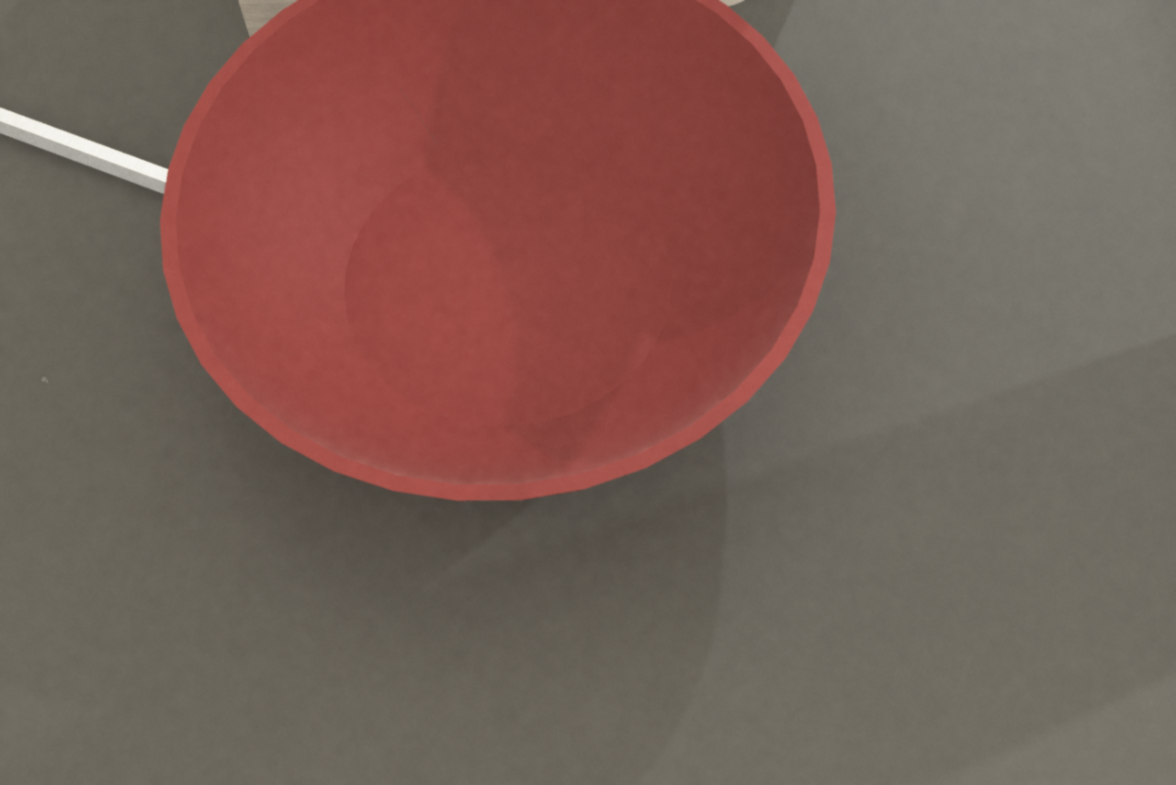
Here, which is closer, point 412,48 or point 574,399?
point 574,399

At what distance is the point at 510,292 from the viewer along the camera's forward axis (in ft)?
1.082

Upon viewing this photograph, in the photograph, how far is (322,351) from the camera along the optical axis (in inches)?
12.54

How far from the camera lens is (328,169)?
33.6cm

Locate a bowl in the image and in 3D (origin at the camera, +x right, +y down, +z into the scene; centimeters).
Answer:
(497, 234), at (-1.9, -3.4, 33.6)

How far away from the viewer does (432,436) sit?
1.016 ft

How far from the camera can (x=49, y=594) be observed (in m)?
0.305

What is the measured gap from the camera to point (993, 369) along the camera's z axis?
0.324 m

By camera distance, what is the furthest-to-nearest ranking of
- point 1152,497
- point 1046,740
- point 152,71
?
point 152,71, point 1152,497, point 1046,740

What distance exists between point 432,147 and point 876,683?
0.148m

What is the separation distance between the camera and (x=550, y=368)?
321 millimetres

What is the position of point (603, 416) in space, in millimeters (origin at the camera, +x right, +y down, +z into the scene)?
(3, 5, 312)

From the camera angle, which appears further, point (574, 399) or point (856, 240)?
point (856, 240)

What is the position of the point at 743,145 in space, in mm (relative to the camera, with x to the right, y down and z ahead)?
(32, -51, 325)

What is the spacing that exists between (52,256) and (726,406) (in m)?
0.156

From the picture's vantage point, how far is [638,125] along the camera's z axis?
34.0 centimetres

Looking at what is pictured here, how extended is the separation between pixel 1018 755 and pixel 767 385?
0.087m

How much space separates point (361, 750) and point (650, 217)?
126 mm
